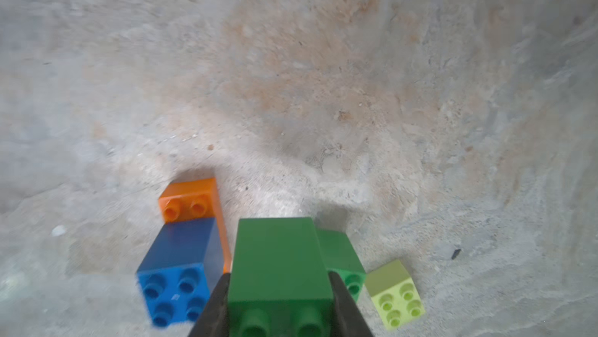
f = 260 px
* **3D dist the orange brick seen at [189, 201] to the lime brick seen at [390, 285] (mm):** 151
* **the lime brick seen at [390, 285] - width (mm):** 31
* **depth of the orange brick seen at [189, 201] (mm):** 152
